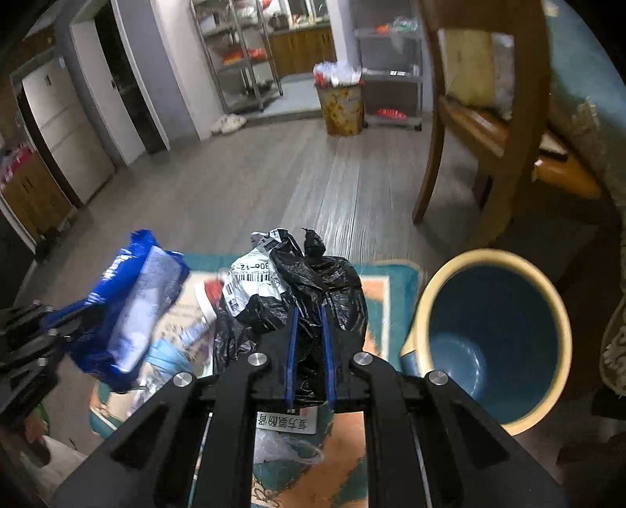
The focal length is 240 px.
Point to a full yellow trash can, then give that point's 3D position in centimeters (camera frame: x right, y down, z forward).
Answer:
(340,102), at (14.7, -74.4, 98.3)

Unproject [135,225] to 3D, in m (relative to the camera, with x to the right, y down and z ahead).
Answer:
(-0.931, -0.164, 1.022)

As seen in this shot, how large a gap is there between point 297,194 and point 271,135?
71.4 cm

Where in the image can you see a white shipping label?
(254,278)

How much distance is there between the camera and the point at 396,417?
51 millimetres

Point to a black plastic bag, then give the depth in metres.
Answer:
(329, 281), 0.140 metres

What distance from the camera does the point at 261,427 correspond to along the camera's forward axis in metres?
0.207

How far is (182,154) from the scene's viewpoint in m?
1.513

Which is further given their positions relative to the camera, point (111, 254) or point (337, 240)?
point (111, 254)

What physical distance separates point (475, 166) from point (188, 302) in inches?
45.77

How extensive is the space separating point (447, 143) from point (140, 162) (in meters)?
2.515

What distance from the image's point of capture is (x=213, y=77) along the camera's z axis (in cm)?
148.6

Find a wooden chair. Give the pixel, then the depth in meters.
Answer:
(481,125), 0.258 meters

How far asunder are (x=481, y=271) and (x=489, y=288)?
5.2cm

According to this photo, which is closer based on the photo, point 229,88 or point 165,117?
point 165,117

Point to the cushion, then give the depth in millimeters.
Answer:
[403, 274], 332 millimeters

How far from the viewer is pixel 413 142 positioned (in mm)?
1019

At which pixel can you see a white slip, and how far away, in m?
(286, 424), 0.210 m

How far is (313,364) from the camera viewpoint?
12.4 cm

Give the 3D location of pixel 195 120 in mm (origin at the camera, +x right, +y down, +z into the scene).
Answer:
(-883, -1041, 1476)

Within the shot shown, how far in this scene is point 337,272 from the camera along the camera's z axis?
14.7cm

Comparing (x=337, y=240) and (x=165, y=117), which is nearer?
(x=337, y=240)

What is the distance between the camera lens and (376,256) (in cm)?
64.6
